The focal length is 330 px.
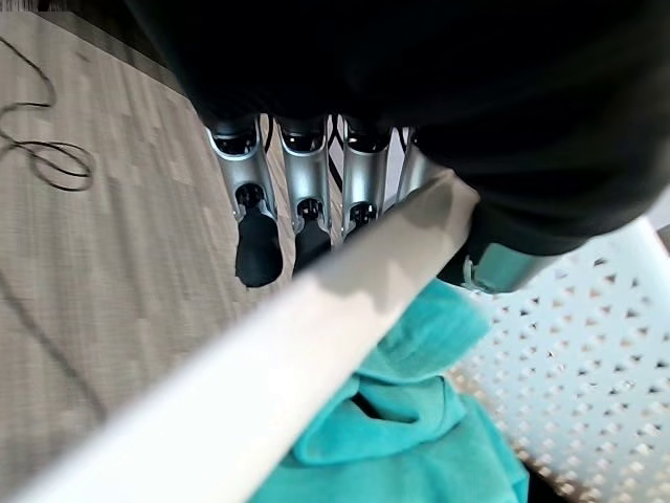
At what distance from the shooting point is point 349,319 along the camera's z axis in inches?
2.68

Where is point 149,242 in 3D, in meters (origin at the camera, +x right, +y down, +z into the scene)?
(-0.500, -0.078, 0.850)

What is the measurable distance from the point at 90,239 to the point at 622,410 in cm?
91.9

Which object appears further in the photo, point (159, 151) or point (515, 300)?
point (159, 151)

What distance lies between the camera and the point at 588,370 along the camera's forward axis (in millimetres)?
169

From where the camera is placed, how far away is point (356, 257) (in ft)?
0.236

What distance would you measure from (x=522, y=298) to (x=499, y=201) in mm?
127

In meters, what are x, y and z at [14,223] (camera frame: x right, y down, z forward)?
(-0.638, -0.096, 0.633)

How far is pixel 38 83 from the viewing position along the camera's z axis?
0.827 meters

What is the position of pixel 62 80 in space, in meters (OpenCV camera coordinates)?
(-0.766, -0.529, 0.887)

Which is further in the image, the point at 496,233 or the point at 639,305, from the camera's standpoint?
the point at 639,305

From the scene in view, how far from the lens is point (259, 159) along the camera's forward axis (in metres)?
0.122

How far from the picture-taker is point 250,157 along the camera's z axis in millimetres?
117

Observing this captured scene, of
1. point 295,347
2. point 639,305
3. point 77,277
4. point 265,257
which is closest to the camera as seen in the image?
point 295,347

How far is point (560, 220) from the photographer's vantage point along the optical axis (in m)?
0.067

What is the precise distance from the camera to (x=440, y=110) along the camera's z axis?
5.9cm

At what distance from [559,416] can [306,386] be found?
7.54 inches

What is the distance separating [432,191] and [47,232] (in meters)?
0.864

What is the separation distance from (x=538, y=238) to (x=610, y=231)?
0.013 m

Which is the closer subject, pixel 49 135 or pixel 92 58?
pixel 49 135

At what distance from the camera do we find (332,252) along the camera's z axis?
2.92 inches

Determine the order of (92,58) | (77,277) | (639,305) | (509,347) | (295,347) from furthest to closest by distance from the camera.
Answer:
(92,58) > (77,277) > (509,347) > (639,305) > (295,347)
